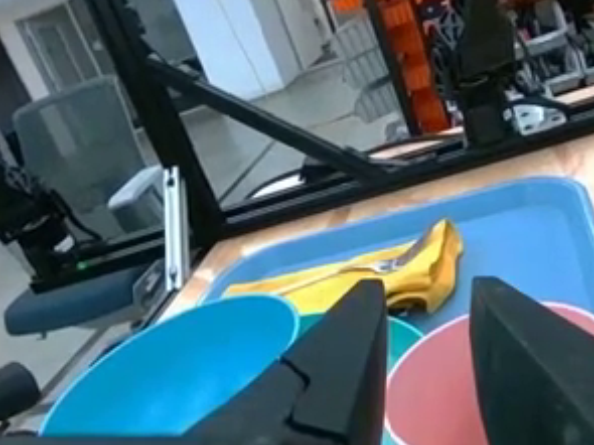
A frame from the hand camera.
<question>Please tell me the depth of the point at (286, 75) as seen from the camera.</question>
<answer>545.9 cm</answer>
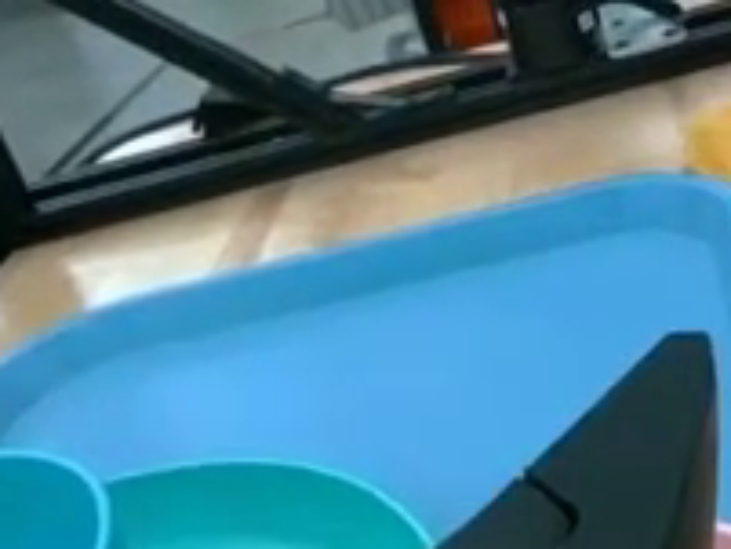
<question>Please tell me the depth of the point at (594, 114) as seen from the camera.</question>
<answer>67.1 cm</answer>
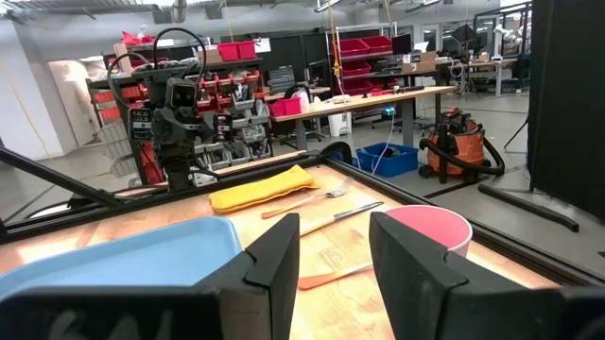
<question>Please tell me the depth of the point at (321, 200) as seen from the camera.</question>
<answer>59.0 cm</answer>
